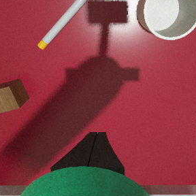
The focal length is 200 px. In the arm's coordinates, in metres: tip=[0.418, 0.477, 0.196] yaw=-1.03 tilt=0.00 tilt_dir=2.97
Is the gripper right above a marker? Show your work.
Marker: pixel (66, 17)
Spot straight below the gripper: (108, 64)
Error right in the image ≈ -0.062 m
Error up in the image ≈ 0.076 m
Image right, in the arm's axes = (cos(yaw), sin(yaw)) = (cos(-1.03), sin(-1.03)) = (0.515, -0.857)
Image up, in the arm's axes = (-sin(yaw), cos(yaw)) = (0.857, 0.515)
Move = error right * image right + error up * image up = -0.062 * (0.515, -0.857) + 0.076 * (0.857, 0.515) = (0.033, 0.092) m
Target = tip + move = (0.418, 0.477) + (0.033, 0.092) = (0.451, 0.569) m
Distance to move = sqrt(0.033^2 + 0.092^2) = 0.098 m
Lined up (within 0.02 m)? 0.098 >= 0.02, so no
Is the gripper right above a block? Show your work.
Block: pixel (8, 96)
Spot straight below the gripper: (108, 64)
Error right in the image ≈ -0.158 m
Error up in the image ≈ -0.042 m
Image right, in the arm's axes = (cos(yaw), sin(yaw)) = (cos(-1.03), sin(-1.03)) = (0.515, -0.857)
Image up, in the arm's axes = (-sin(yaw), cos(yaw)) = (0.857, 0.515)
Move = error right * image right + error up * image up = -0.158 * (0.515, -0.857) + (-0.042) * (0.857, 0.515) = (-0.117, 0.114) m
Target = tip + move = (0.418, 0.477) + (-0.117, 0.114) = (0.301, 0.591) m
Distance to move = sqrt((-0.117)^2 + 0.114^2) = 0.163 m
Lined up (within 0.02 m)? 0.163 >= 0.02, so no
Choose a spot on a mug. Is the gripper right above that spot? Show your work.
Mug: pixel (167, 5)
Spot straight below the gripper: (108, 64)
Error right in the image ≈ 0.089 m
Error up in the image ≈ 0.091 m
Image right, in the arm's axes = (cos(yaw), sin(yaw)) = (cos(-1.03), sin(-1.03)) = (0.515, -0.857)
Image up, in the arm's axes = (-sin(yaw), cos(yaw)) = (0.857, 0.515)
Move = error right * image right + error up * image up = 0.089 * (0.515, -0.857) + 0.091 * (0.857, 0.515) = (0.124, -0.029) m
Target = tip + move = (0.418, 0.477) + (0.124, -0.029) = (0.542, 0.448) m
Distance to move = sqrt(0.124^2 + (-0.029)^2) = 0.127 m
Lined up (within 0.02 m)? 0.127 >= 0.02, so no
